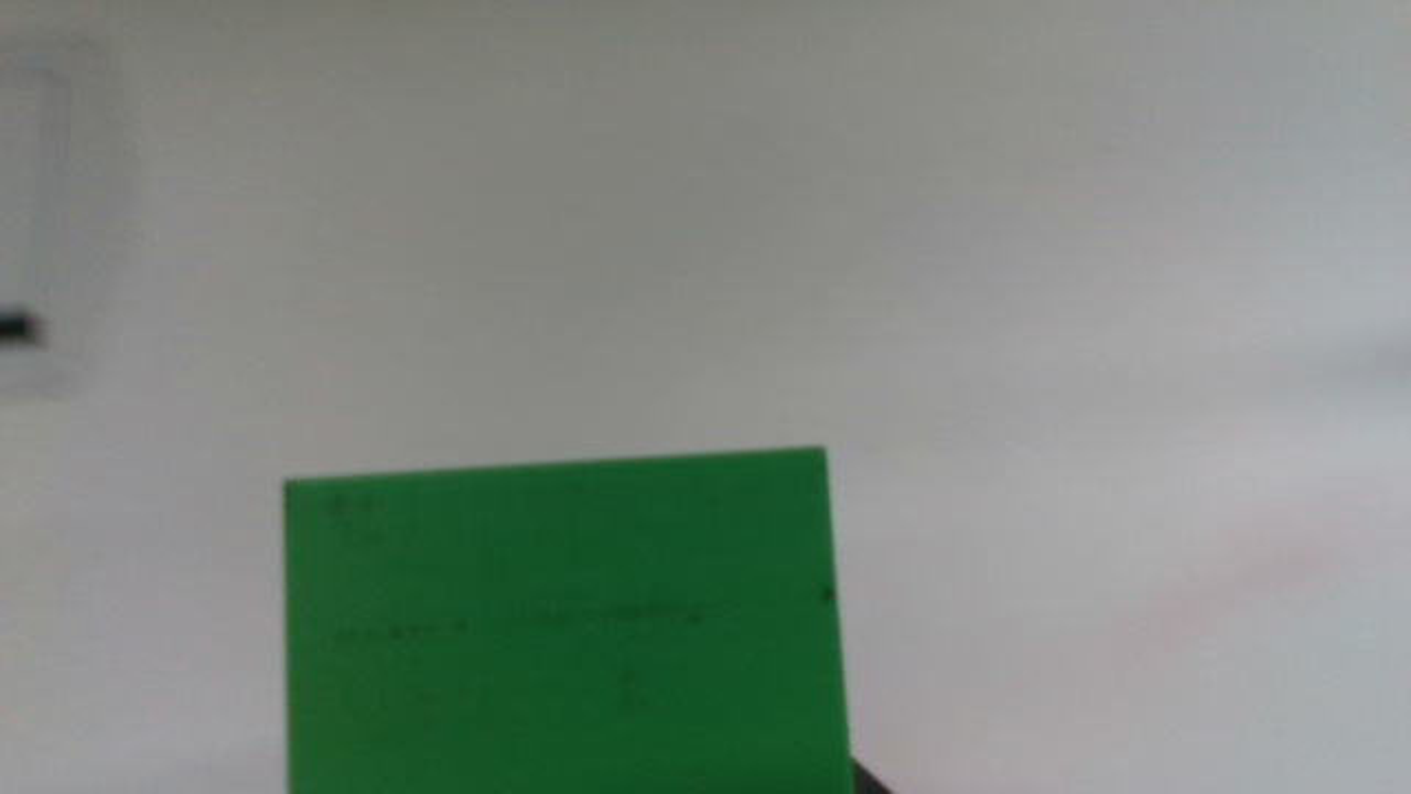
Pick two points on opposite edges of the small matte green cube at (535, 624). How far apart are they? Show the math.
True span ~ 5.1 cm
Opposite edges: (287, 628), (838, 620)
Span in pixels = sqrt((838 - 287)**2 + (628 - 620)**2) = 551 px
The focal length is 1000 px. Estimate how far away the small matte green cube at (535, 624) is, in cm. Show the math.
Depth = focal length * true span / span in pixels = 1000 * 5.1 / 551 = 9.3 cm
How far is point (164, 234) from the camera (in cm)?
33.2
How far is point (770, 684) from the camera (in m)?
0.093
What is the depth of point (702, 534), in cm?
9.4
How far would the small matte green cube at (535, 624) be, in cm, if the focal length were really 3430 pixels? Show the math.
Depth = focal length * true span / span in pixels = 3430 * 5.1 / 551 = 31.7 cm
